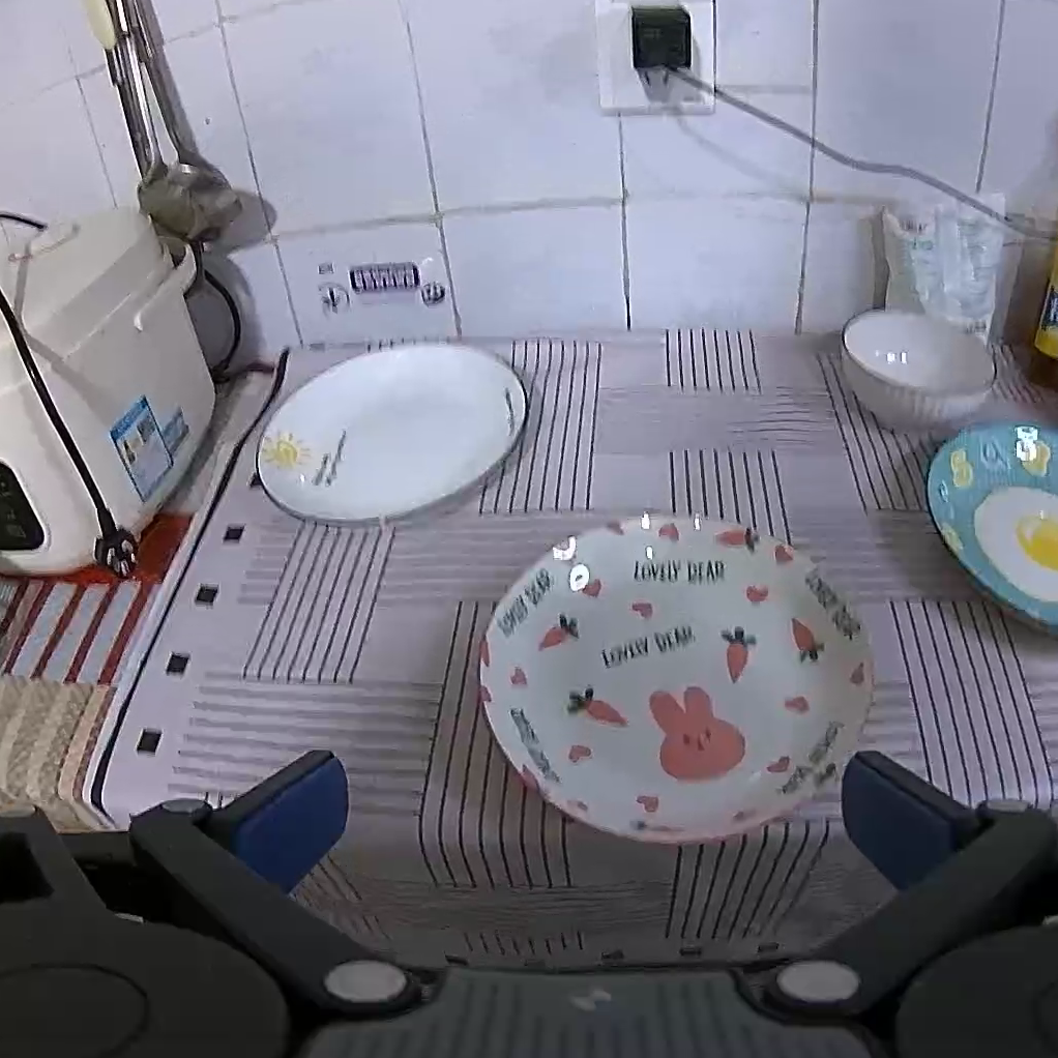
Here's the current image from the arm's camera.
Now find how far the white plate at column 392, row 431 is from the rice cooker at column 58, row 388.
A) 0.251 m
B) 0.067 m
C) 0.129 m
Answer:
A
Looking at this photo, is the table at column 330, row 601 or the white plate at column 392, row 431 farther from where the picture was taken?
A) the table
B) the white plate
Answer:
B
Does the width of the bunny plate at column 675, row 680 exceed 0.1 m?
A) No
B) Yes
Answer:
B
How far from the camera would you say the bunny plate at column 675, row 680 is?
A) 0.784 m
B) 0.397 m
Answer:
B
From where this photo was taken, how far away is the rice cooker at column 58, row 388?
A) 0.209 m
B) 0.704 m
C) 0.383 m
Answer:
C
